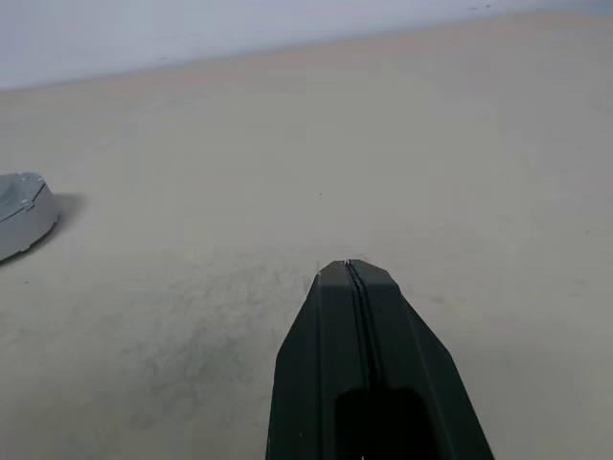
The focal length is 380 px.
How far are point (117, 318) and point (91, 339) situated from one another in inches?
0.56

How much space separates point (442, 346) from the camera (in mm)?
68

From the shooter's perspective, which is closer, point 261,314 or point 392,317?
point 392,317

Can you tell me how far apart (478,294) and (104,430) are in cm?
15.7

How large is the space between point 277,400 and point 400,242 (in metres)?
0.145

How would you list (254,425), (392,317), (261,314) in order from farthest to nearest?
(261,314)
(254,425)
(392,317)

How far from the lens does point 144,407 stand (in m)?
0.143

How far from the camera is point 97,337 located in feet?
0.573

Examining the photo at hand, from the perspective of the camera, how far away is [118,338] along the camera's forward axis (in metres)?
0.173

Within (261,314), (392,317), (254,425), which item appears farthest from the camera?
(261,314)

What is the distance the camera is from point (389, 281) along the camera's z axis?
0.259ft

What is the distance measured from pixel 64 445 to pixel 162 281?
3.25 inches

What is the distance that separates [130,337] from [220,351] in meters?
0.046

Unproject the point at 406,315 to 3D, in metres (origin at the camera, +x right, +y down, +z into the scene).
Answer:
(0.020, 0.016, 0.070)

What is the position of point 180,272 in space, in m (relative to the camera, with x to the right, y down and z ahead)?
(-0.065, 0.023, 0.202)

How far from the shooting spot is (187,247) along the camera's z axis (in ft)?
0.714

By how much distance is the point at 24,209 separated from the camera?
0.231 meters

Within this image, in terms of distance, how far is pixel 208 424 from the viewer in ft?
0.442

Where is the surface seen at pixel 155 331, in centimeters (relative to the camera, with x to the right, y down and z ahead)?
(-6.7, 4.7, 17.3)

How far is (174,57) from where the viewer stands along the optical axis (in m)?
0.584

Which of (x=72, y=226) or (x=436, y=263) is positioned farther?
(x=72, y=226)

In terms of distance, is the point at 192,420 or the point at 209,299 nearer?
the point at 192,420

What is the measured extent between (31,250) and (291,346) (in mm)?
243
